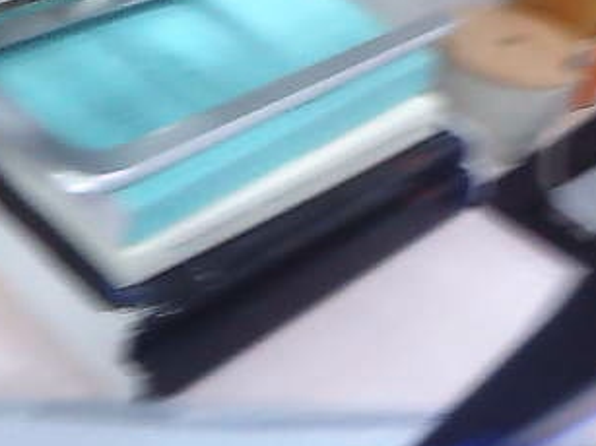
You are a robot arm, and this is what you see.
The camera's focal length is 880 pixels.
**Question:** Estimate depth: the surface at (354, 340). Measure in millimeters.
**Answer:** The depth is 488 millimeters.

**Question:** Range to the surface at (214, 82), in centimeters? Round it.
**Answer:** I'd estimate 49 centimeters.

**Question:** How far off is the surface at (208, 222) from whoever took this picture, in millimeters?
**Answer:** The depth is 439 millimeters.

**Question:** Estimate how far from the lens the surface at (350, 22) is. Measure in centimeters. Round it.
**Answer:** About 58 centimeters from the camera.

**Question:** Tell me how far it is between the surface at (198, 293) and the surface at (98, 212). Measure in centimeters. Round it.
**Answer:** About 6 centimeters, straight-line.

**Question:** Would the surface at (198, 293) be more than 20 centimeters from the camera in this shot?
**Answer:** yep

